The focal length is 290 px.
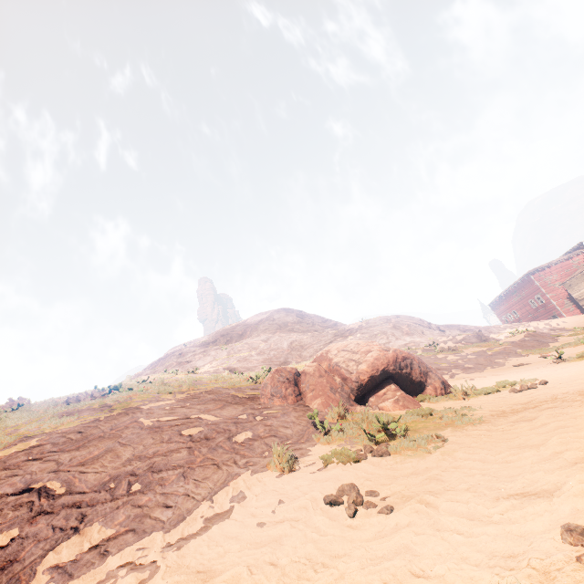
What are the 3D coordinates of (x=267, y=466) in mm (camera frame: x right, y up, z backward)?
(-415, -2997, -5008)

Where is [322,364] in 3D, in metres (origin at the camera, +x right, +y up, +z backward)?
(1.06, -2.53, -10.16)

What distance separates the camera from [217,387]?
10469 mm

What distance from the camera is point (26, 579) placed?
3.18 m

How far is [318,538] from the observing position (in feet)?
9.66

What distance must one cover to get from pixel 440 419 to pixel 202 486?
186 inches

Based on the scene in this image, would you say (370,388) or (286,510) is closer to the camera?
(286,510)

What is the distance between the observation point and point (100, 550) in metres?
3.46

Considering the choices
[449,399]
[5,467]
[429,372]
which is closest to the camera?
[5,467]

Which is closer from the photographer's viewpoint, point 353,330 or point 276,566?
point 276,566

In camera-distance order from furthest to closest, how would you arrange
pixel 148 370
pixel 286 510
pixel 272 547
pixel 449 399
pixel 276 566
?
1. pixel 148 370
2. pixel 449 399
3. pixel 286 510
4. pixel 272 547
5. pixel 276 566

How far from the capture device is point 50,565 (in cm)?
334

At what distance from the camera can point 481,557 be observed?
200 cm

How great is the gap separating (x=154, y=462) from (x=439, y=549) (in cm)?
478

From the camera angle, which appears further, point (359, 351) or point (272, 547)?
point (359, 351)

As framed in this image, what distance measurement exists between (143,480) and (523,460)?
210 inches

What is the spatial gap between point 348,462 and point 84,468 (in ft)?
14.7

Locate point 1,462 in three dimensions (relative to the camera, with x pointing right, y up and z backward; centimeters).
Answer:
(-528, -309, -530)

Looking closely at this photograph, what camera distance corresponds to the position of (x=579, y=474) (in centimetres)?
257

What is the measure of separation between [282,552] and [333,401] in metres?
5.23

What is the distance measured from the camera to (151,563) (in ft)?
10.3

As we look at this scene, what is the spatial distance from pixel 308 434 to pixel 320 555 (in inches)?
147

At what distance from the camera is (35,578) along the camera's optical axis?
3.19m
